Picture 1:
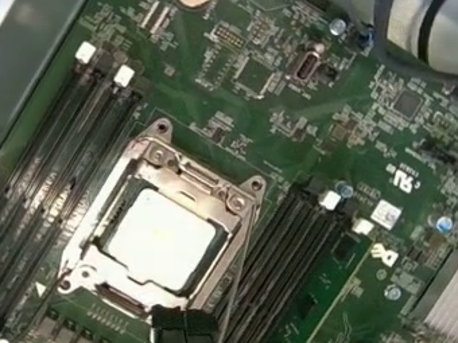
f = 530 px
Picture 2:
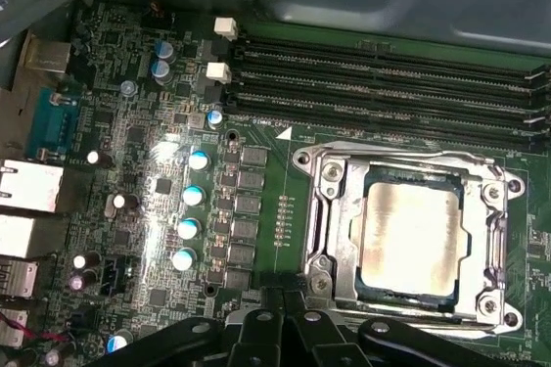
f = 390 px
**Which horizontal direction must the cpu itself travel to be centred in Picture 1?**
right

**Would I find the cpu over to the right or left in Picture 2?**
right

